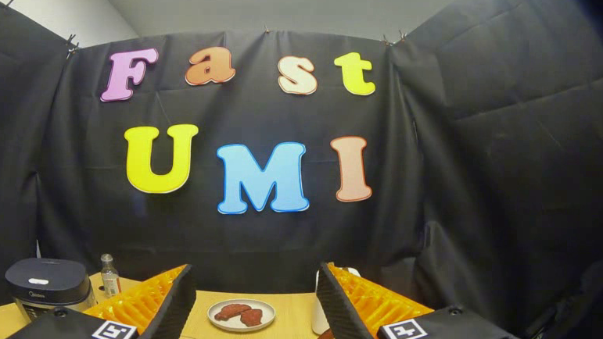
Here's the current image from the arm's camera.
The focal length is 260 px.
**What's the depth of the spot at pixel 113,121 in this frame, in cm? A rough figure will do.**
89 cm

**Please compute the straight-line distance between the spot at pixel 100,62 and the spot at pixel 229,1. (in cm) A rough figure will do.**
204 cm

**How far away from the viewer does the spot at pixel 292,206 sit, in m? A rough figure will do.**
1.01 m

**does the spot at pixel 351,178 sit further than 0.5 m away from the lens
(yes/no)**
yes

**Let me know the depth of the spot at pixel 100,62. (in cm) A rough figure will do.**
92 cm

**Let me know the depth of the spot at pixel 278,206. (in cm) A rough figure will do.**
100 cm

